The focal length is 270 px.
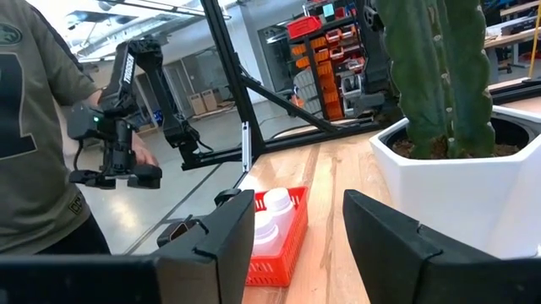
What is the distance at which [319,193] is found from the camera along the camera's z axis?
50.3 centimetres

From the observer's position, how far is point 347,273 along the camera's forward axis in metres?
0.314

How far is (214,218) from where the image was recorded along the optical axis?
0.254ft

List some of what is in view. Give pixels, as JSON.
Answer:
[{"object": "person", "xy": [35, 127]}]

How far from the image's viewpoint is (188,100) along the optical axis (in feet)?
16.109

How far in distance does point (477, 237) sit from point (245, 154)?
0.582 metres

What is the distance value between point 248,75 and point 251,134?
16.6cm

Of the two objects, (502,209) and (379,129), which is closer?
(502,209)

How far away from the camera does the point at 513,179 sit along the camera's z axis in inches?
7.47

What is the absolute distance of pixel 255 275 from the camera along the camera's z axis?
0.326 m

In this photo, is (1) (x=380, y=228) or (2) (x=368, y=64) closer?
(1) (x=380, y=228)

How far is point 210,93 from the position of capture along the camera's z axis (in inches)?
191.55

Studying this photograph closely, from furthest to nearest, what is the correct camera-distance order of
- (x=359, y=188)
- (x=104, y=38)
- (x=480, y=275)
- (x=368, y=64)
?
(x=104, y=38)
(x=368, y=64)
(x=359, y=188)
(x=480, y=275)

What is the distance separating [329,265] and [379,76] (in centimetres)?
49.4

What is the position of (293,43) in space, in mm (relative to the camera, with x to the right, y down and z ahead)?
(212, -1003, 2499)

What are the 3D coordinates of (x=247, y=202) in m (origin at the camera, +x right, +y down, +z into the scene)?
(-0.008, 0.016, 0.091)

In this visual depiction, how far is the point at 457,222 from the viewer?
0.224 metres

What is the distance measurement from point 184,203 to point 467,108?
277.3 centimetres
